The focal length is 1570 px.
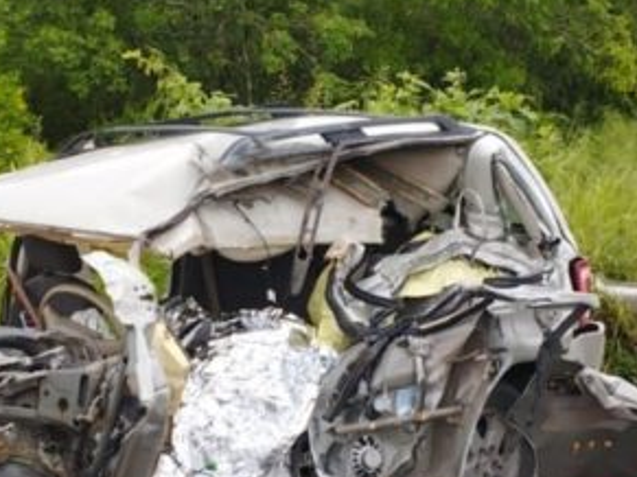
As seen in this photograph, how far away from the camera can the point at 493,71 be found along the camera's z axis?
49.3 ft

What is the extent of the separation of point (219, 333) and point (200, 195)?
574 mm

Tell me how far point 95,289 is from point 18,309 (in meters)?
0.57

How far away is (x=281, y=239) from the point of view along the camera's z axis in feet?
19.6

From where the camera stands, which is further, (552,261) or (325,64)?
(325,64)

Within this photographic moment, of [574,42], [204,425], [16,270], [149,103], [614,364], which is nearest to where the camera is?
[204,425]

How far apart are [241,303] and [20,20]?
655 centimetres

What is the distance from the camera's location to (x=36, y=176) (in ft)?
20.1

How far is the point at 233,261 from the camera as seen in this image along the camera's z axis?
6.29 meters

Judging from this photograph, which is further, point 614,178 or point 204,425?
point 614,178

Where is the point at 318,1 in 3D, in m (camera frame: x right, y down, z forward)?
(0.00, -1.99, 13.28)

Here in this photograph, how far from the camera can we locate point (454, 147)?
22.2ft

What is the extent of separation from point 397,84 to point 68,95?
2819 mm

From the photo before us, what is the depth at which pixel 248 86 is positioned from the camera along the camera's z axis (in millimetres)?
13149

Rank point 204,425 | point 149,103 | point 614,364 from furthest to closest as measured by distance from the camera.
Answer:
point 149,103, point 614,364, point 204,425

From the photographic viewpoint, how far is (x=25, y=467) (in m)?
4.76

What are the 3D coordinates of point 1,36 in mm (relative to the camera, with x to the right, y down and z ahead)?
(-2359, -1508, 11597)

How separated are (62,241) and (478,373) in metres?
1.65

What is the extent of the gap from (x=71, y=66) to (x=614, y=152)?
4.94m

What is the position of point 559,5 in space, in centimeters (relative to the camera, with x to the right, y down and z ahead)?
(231, -224, 1541)

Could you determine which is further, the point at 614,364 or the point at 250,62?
the point at 250,62

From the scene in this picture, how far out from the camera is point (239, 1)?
41.9 feet

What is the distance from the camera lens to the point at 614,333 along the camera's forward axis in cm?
962
